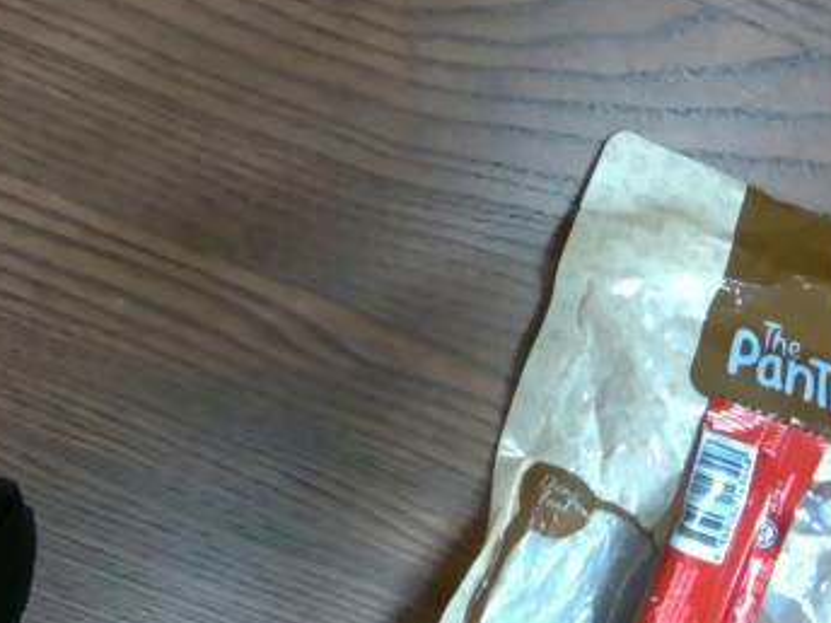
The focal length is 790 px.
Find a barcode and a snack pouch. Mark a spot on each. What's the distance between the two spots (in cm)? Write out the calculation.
Barcode: at (725, 460), depth ≈ 21.0 cm
Snack pouch: at (735, 298), depth ≈ 22.0 cm
Gap across the image ≈ 4.3 cm
Depth gap = 22.0 − 21.0 = 1.0 cm
Straight-line distance = √(gap across the image² + depth gap²) = √(4.3² + 1.0²) = 4.4 cm
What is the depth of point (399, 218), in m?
0.23
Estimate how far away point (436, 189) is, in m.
0.23
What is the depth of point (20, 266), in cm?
23.5
